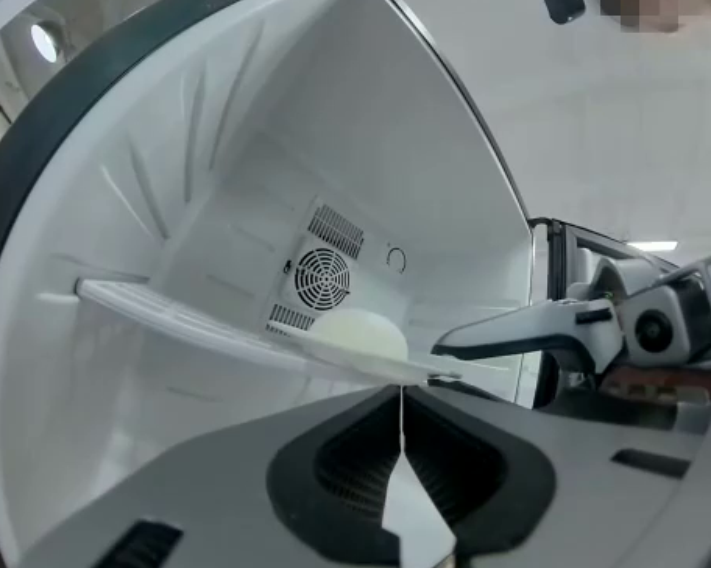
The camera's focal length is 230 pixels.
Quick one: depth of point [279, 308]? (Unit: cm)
27.8 cm.
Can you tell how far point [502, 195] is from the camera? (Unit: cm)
23.8 cm.
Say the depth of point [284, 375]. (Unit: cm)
28.2 cm.
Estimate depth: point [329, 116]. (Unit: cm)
21.5 cm.
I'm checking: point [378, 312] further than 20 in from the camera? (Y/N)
N.
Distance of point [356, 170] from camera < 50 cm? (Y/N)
Y.
